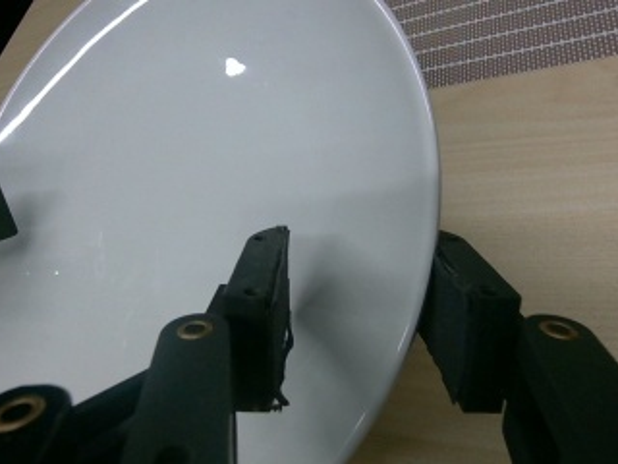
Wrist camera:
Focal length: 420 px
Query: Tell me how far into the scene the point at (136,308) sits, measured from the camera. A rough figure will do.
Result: 0.15m
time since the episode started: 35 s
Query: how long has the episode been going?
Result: 35 seconds
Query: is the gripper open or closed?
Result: it's open
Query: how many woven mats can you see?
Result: just one
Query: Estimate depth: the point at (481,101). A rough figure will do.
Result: 0.18m
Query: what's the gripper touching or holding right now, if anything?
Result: it has its fingers on either side of the rim of a white plate.
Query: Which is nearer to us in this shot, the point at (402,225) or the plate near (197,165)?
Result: the point at (402,225)
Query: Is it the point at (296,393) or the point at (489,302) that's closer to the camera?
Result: the point at (489,302)
